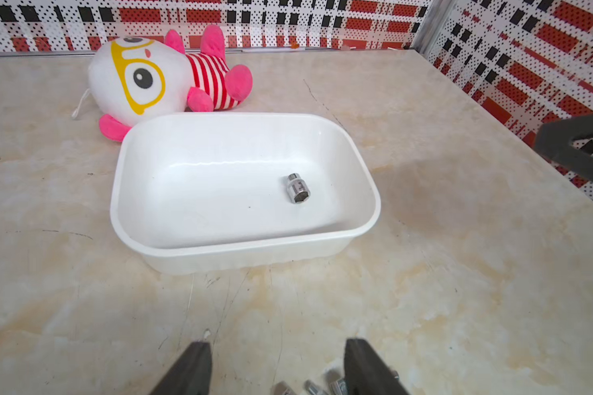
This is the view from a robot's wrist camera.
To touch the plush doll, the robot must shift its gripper 14.7 cm left, 6.3 cm up and 28.1 cm forward.
